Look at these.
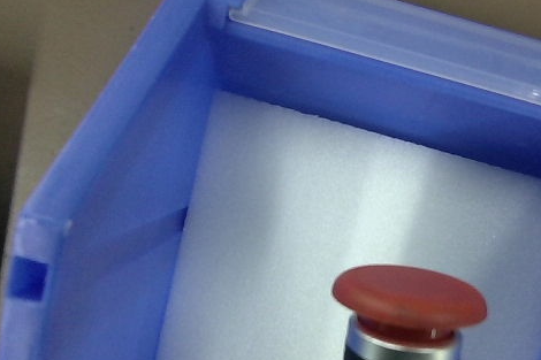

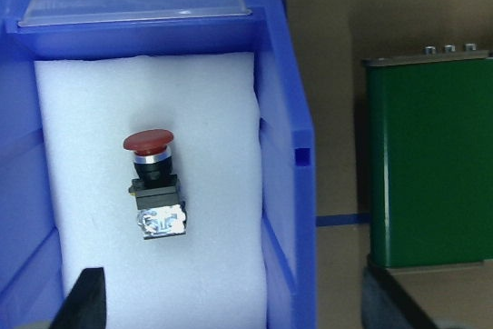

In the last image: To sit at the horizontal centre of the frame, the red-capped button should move right.
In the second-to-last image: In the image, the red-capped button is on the right.
